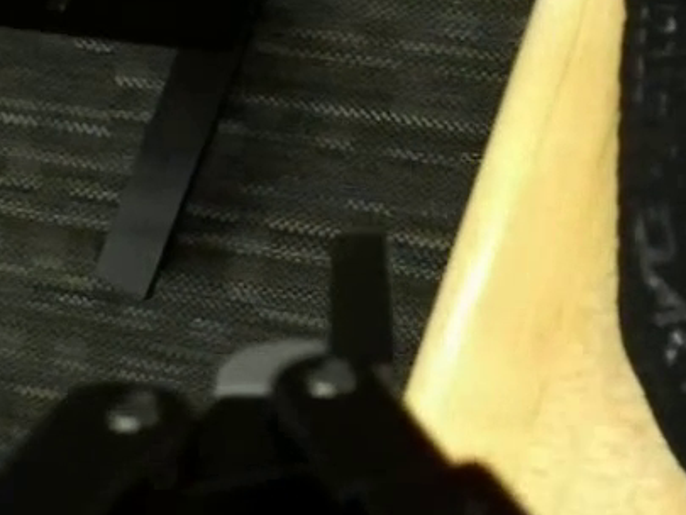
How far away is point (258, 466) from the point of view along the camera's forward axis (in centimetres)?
11.9

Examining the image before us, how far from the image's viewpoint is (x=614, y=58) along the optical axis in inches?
9.01

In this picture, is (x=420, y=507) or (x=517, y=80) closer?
(x=420, y=507)

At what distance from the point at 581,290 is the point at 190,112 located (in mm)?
1004

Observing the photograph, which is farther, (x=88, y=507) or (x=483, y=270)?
(x=483, y=270)

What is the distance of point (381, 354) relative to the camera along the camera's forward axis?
133 mm

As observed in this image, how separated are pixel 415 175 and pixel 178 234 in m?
0.251

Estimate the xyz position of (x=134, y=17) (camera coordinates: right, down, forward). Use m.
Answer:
(-0.154, -0.178, 0.913)

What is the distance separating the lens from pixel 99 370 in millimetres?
1303

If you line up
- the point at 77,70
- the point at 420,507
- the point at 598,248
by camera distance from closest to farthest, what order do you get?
1. the point at 420,507
2. the point at 598,248
3. the point at 77,70

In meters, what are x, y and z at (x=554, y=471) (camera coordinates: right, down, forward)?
(0.041, 0.041, 0.239)

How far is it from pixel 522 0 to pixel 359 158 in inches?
8.41

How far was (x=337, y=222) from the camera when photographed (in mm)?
1201

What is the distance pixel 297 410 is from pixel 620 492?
134 mm

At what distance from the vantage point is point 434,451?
0.349ft

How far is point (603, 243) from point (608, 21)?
42 mm

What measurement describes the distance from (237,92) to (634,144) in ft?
3.371

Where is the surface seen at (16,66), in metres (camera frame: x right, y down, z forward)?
(-0.341, -0.200, 1.296)

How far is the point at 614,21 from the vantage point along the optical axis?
228mm

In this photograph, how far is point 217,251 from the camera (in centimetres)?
123.8

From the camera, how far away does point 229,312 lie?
1242 mm

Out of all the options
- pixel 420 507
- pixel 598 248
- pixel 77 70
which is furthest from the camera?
pixel 77 70

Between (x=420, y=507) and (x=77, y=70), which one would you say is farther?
(x=77, y=70)
